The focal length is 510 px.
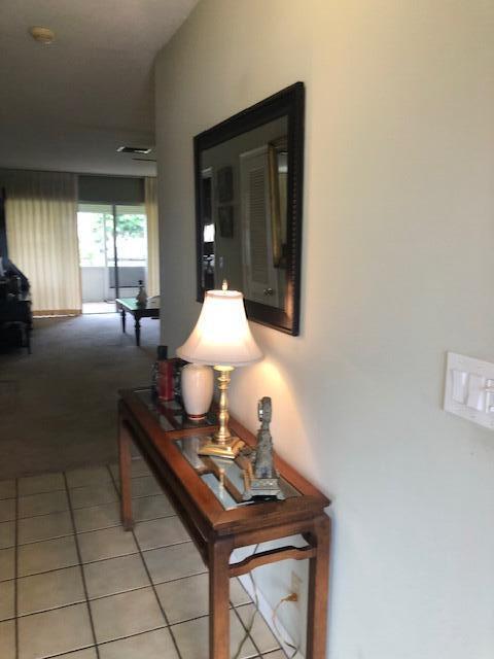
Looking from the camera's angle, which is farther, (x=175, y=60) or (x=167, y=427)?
(x=175, y=60)

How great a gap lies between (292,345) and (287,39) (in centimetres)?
91

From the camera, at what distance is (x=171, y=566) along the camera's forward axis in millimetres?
2201

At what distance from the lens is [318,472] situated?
4.86 feet

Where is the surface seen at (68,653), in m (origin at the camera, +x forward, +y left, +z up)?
(1.72, 0.60, -1.09)

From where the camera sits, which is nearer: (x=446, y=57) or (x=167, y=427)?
(x=446, y=57)

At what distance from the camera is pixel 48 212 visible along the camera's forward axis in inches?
340

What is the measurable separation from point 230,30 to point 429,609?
1.93m

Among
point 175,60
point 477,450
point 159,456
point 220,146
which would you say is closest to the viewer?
point 477,450

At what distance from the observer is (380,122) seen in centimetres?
115

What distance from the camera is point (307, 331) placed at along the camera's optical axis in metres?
1.51

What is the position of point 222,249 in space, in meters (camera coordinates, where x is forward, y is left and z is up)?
(2.09, 0.10, 0.33)

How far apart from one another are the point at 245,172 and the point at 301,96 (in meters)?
0.44

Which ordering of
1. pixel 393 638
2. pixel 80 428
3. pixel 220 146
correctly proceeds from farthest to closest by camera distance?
pixel 80 428
pixel 220 146
pixel 393 638

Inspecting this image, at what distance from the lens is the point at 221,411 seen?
5.60 feet

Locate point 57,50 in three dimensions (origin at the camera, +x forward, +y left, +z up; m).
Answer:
(2.80, 1.04, 1.52)

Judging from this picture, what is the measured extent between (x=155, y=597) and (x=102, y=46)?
268cm

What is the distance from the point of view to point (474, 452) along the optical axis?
96 cm

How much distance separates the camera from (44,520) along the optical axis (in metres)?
2.54

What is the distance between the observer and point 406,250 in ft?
3.60

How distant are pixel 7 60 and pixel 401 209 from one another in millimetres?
2831

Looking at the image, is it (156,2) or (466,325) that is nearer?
(466,325)

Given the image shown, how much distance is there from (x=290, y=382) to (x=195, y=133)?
1.31 meters
